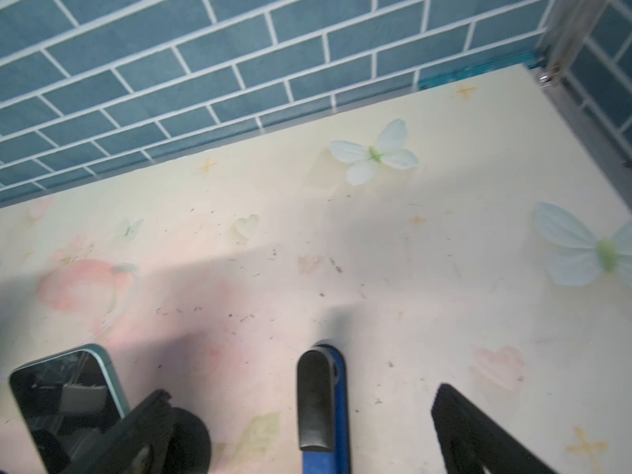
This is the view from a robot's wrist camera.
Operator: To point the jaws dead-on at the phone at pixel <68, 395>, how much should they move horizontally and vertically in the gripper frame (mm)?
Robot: You'd move 151 mm left and 74 mm down.
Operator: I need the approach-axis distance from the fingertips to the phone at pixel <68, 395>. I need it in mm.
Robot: Approx. 57 mm.
